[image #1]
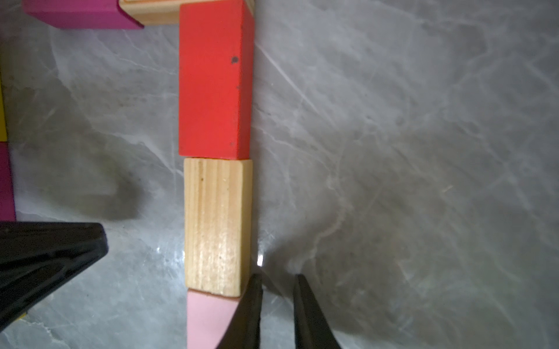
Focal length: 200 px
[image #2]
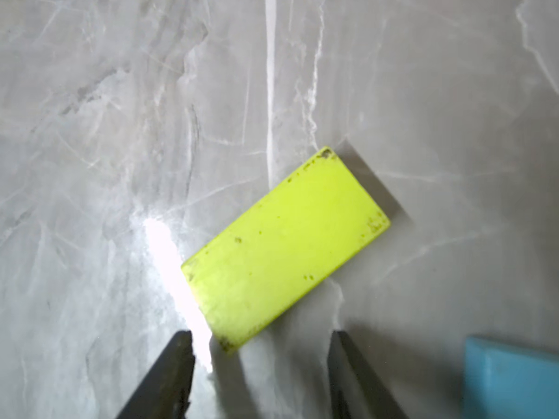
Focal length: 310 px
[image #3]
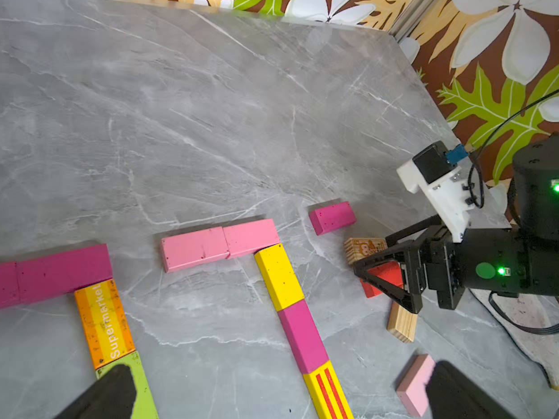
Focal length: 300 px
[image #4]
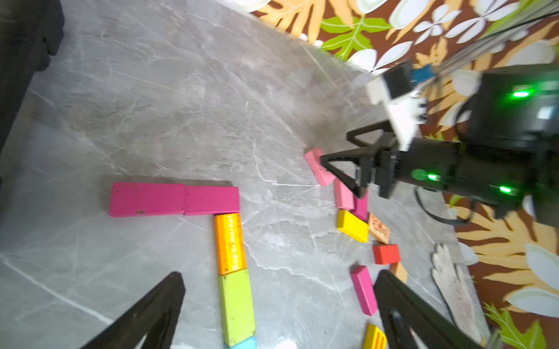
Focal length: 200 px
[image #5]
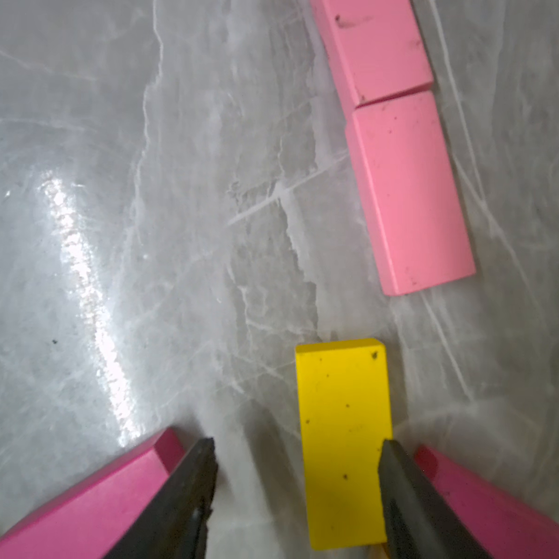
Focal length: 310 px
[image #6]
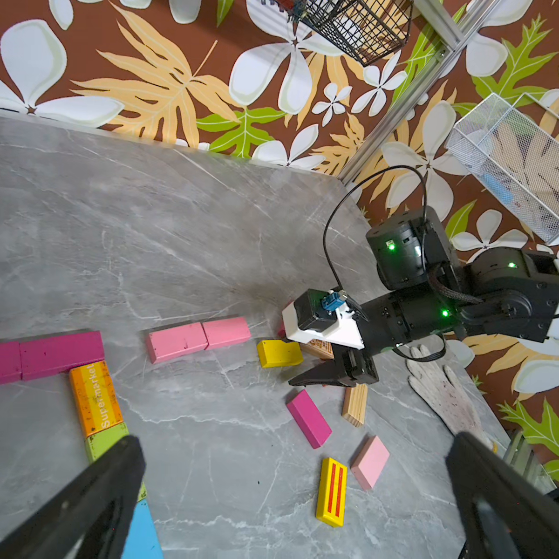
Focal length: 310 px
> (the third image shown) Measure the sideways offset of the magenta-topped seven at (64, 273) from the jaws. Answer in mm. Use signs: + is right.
-167
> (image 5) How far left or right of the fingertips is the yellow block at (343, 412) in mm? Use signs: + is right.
14
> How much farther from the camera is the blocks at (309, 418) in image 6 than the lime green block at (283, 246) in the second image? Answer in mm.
294
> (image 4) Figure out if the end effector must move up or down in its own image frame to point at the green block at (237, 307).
down
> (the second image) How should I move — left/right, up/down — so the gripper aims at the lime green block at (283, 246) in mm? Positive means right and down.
(6, -27)
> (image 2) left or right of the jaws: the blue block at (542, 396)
right
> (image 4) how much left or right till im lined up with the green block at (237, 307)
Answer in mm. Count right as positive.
-42
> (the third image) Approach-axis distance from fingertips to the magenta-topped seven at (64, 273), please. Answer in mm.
126
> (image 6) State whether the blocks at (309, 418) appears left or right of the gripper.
right
